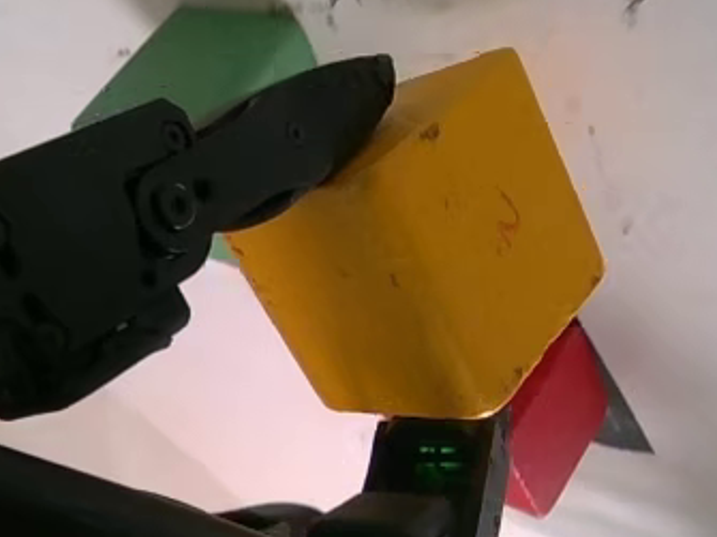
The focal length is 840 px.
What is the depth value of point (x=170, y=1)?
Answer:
Around 24.1 centimeters.
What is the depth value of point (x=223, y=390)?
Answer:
Around 53.2 centimeters.
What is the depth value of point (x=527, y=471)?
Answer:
Around 24.1 centimeters.
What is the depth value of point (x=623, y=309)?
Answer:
Around 23.6 centimeters.
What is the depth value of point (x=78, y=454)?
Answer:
Around 72.8 centimeters.
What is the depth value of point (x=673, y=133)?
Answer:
Around 18.1 centimeters.
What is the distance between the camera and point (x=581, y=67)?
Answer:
Close to 18.1 centimeters.
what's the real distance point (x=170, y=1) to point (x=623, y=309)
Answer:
Around 15.2 centimeters, point to point.
